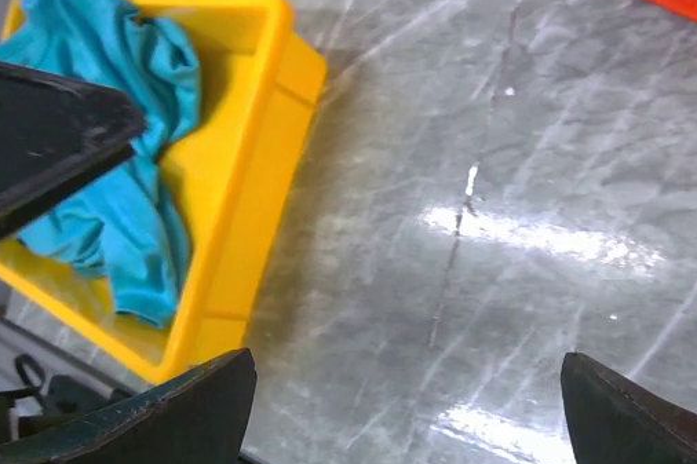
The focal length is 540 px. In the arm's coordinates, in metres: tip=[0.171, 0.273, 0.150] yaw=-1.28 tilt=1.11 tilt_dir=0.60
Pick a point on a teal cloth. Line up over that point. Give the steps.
Teal cloth: at (117, 230)
Going straight down, the gripper lands at: (565, 373)
Error right in the picture: about -0.326 m
Error up in the picture: about 0.109 m
Picture right, in the arm's axes = (cos(yaw), sin(yaw)) = (cos(-1.28), sin(-1.28)) = (0.287, -0.958)
Picture up, in the arm's axes = (-sin(yaw), cos(yaw)) = (0.958, 0.287)
Move = error right * picture right + error up * picture up = -0.326 * (0.287, -0.958) + 0.109 * (0.958, 0.287) = (0.011, 0.344) m
Target = tip + move = (0.171, 0.273) + (0.011, 0.344) = (0.182, 0.617) m
Distance to move = sqrt(0.011^2 + 0.344^2) = 0.344 m
Lined up before moving (within 0.02 m)? 0.344 >= 0.02, so no
